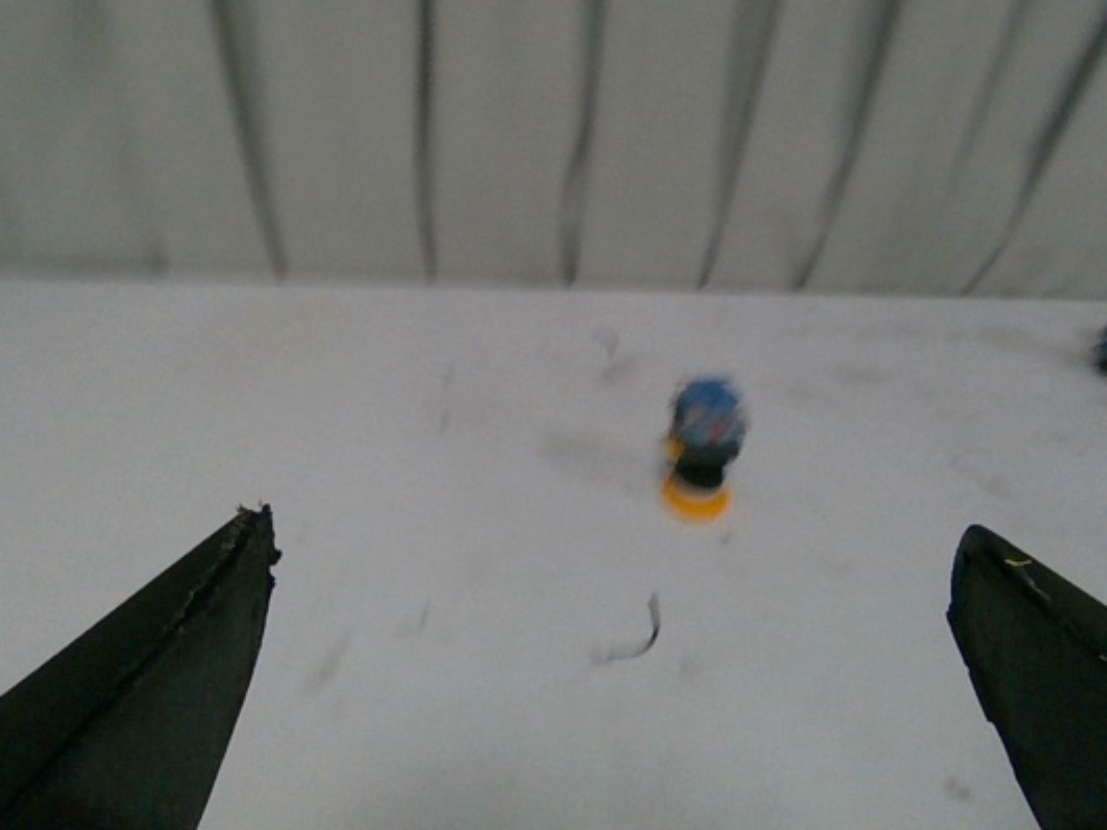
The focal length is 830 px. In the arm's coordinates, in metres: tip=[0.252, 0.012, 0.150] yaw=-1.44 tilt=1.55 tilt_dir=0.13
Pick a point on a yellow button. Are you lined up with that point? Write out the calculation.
Yellow button: at (704, 448)
Where the gripper would land, going straight down: below the image
Error right in the image ≈ 0.096 m
Error up in the image ≈ 0.269 m
Image right, in the arm's axes = (cos(yaw), sin(yaw)) = (cos(-1.44), sin(-1.44)) = (0.130, -0.991)
Image up, in the arm's axes = (-sin(yaw), cos(yaw)) = (0.991, 0.130)
Move = error right × image right + error up × image up = 0.096 × (0.130, -0.991) + 0.269 × (0.991, 0.130) = (0.279, -0.060) m
New position = tip + move = (0.252, 0.012) + (0.279, -0.060) = (0.531, -0.048) m
Length of the move = √(0.279² + (-0.060)²) = 0.285 m
Lined up (within 0.02 m)? 0.285 ≥ 0.02, so no
